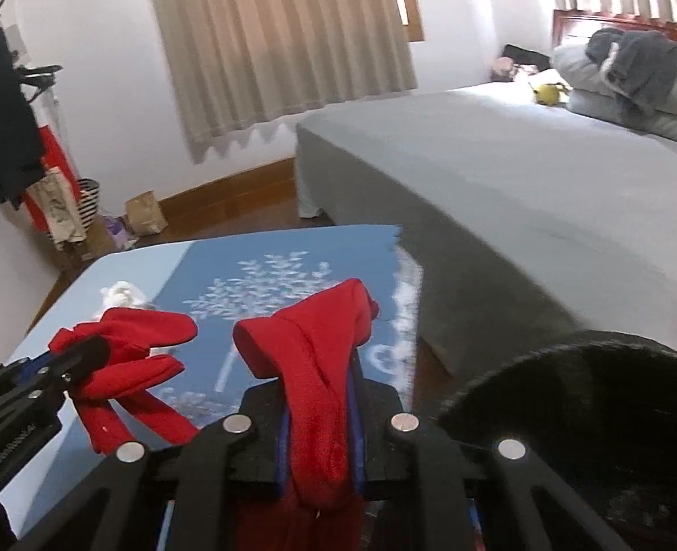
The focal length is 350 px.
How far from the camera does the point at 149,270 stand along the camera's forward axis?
1.672ft

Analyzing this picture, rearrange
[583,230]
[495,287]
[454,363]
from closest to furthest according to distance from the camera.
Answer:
1. [583,230]
2. [495,287]
3. [454,363]

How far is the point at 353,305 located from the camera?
12.6cm

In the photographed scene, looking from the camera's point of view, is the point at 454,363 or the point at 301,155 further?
the point at 301,155

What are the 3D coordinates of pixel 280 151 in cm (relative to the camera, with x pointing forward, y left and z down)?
(218.1, 37.5, -81.0)

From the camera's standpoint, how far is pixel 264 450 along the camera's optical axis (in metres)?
0.072

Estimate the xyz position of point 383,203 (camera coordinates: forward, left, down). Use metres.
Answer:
(0.925, -0.121, -0.193)

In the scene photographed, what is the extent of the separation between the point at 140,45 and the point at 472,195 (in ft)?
6.747

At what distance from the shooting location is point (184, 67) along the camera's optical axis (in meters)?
1.642

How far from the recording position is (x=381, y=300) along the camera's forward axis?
1.193 feet

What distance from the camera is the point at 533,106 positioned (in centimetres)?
125.5

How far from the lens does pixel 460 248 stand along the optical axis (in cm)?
61.2

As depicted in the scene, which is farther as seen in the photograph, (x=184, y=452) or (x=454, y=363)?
(x=454, y=363)

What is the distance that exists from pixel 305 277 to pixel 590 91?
147.4 cm

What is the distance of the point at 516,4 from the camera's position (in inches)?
77.40

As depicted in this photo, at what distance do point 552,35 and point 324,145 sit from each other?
2.189 meters

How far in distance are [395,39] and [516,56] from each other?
3.572 feet

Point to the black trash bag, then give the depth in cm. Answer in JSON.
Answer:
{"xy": [604, 408], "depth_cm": 22.2}
